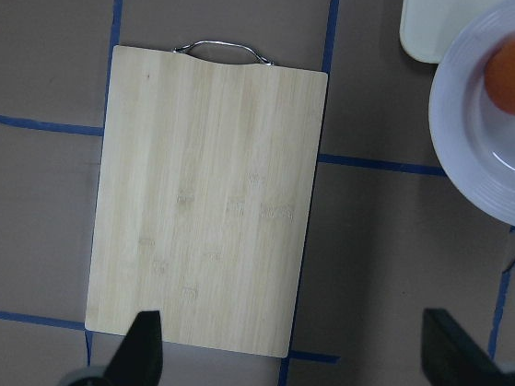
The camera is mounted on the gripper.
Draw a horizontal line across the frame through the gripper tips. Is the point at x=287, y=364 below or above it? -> below
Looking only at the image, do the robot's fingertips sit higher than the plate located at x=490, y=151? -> no
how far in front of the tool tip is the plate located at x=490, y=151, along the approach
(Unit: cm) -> 28.0cm
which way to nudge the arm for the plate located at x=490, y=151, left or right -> right
